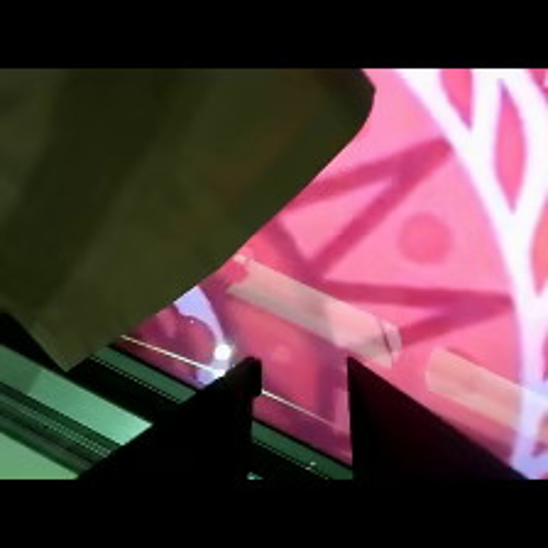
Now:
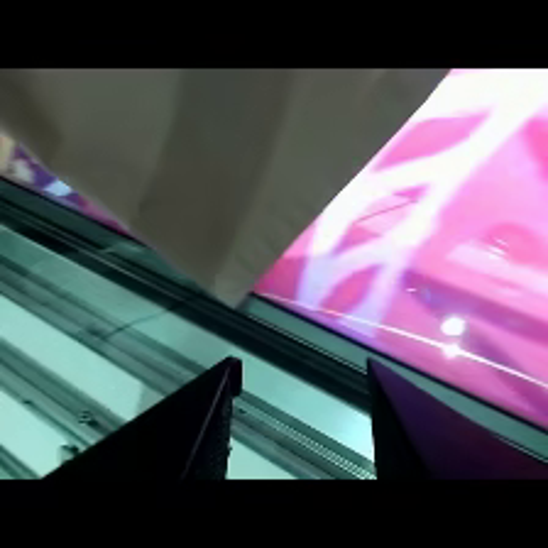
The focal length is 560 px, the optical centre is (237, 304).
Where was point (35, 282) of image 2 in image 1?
out of view
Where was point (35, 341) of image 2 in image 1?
out of view
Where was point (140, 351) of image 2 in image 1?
out of view
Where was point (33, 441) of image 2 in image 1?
out of view
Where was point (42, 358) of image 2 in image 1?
out of view
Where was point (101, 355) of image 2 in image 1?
out of view
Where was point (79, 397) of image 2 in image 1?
out of view
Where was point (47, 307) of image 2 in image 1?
out of view
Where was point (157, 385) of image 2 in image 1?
out of view
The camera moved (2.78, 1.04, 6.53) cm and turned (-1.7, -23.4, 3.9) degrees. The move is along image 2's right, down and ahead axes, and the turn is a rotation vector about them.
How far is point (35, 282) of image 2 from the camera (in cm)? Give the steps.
Match in image 1: out of view, so can't triangulate
Estimated depth ≈ 34.4 cm
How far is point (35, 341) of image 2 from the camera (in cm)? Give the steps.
Match in image 1: out of view, so can't triangulate
Estimated depth ≈ 36.6 cm
